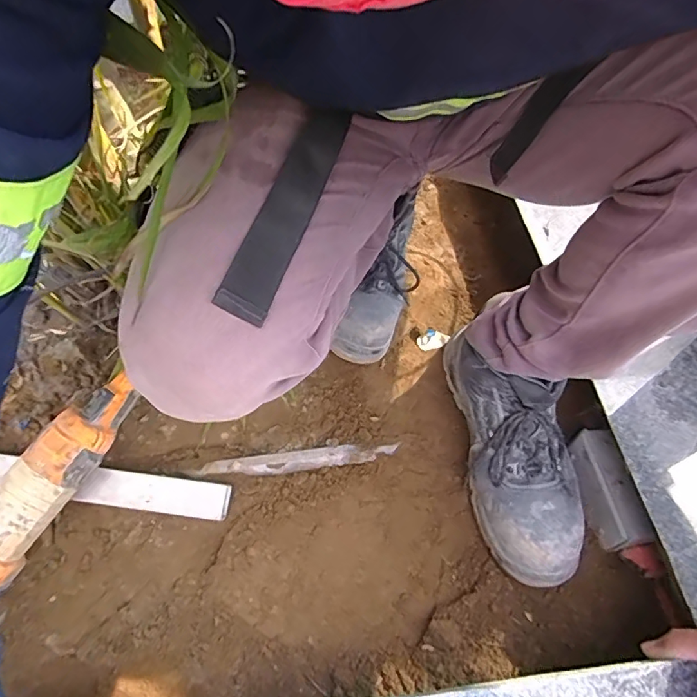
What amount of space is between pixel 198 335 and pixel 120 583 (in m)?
0.385

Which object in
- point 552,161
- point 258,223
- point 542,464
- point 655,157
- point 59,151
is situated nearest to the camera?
point 59,151

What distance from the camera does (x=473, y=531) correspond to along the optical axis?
21.33 inches

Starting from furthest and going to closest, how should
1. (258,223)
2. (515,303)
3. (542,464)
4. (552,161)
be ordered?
1. (542,464)
2. (515,303)
3. (552,161)
4. (258,223)

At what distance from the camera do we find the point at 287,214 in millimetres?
314

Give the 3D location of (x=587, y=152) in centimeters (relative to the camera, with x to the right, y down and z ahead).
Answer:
(15.7, -12.8, 31.5)

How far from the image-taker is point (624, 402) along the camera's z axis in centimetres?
49.6

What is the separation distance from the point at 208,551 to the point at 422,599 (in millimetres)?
236

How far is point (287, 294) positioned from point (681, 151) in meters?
0.220

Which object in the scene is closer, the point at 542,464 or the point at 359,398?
the point at 542,464

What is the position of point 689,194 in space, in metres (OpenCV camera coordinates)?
(0.168, -0.076, 0.236)

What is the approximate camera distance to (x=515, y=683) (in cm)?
35.8

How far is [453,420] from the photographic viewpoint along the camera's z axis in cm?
60.8

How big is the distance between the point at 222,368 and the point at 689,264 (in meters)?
0.268

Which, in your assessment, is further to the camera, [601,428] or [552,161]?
[601,428]

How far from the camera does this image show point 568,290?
353 mm

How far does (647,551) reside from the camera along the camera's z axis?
1.650 feet

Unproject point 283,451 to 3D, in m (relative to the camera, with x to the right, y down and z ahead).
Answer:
(-0.080, 0.128, 0.596)

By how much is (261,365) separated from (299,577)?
329 millimetres

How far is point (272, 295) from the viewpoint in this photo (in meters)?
0.289

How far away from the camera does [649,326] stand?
32.4 centimetres

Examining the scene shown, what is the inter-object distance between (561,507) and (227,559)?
1.146 ft

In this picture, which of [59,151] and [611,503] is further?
[611,503]
